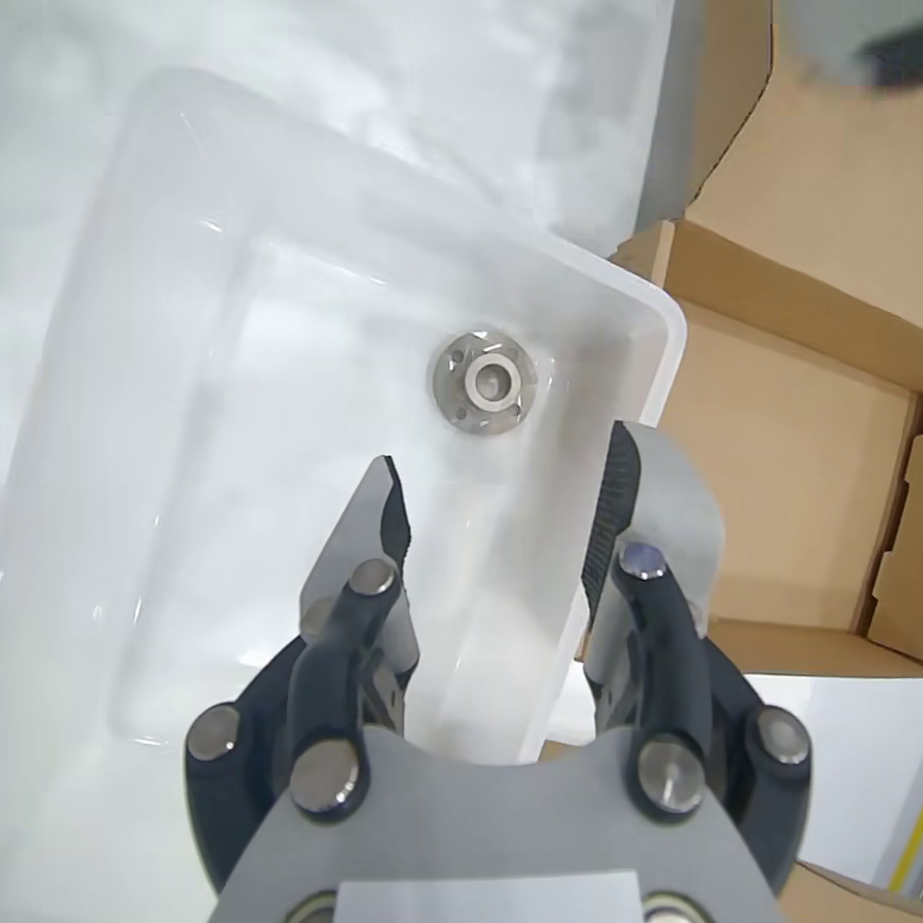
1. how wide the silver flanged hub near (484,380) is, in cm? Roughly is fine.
About 6 cm.
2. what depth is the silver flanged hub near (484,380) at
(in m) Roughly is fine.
About 0.26 m.
